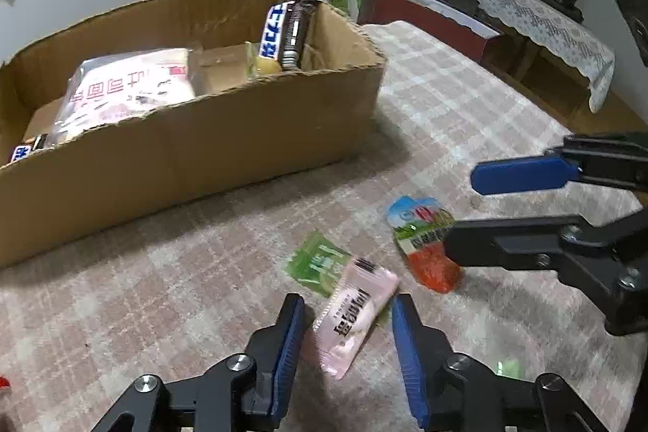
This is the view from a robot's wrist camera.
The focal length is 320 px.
Does a 10 mm opening suffice to grasp the pink packet across its width? Reply YES or NO.
Answer: NO.
How far back from the lens is the brown cardboard box, in millimeters? Digits only.
Answer: 124
